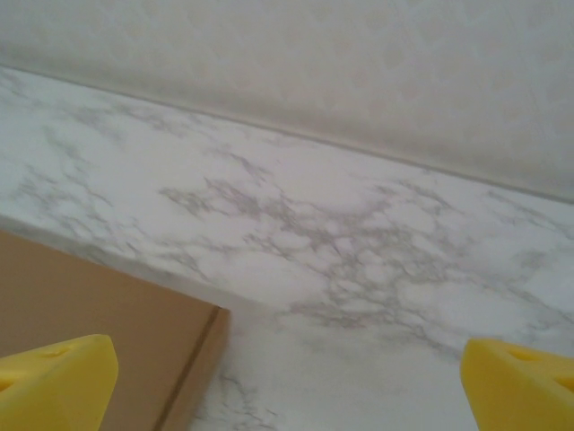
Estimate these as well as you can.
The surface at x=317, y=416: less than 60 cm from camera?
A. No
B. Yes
B. Yes
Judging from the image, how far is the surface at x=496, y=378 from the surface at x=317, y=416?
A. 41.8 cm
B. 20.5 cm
B. 20.5 cm
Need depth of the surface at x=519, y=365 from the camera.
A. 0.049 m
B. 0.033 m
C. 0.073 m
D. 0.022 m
C. 0.073 m
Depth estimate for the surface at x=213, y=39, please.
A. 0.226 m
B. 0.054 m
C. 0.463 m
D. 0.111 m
C. 0.463 m
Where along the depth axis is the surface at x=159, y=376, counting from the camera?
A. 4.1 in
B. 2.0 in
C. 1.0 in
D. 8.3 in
D. 8.3 in
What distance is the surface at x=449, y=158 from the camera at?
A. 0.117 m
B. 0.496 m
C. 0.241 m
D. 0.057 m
B. 0.496 m
